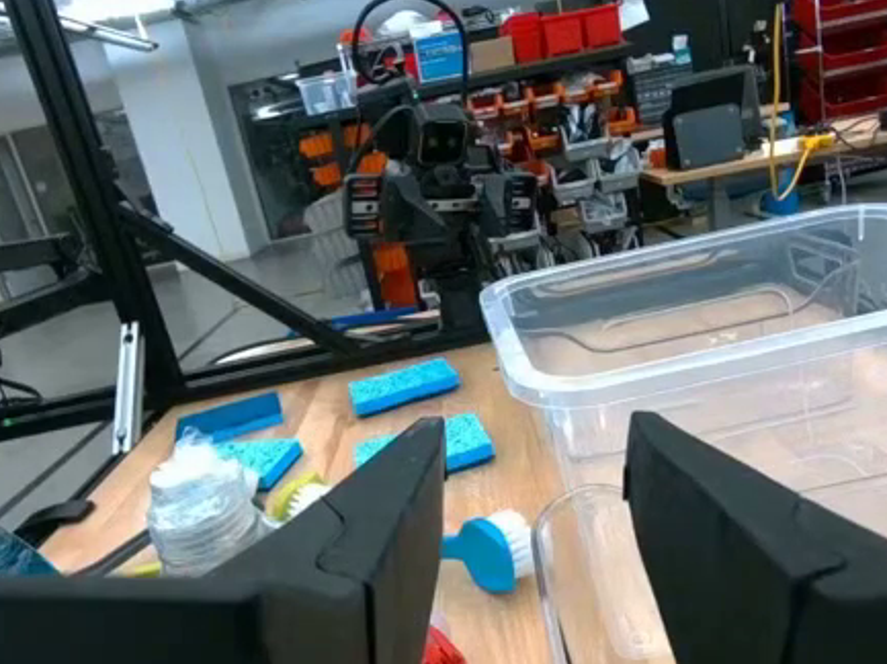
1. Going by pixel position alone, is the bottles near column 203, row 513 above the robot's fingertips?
no
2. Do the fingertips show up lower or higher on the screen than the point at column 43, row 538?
higher
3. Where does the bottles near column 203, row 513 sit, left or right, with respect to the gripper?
left
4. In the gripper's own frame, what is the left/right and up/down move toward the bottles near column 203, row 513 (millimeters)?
left: 90 mm, then down: 66 mm
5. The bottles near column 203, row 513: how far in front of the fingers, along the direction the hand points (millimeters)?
72 mm
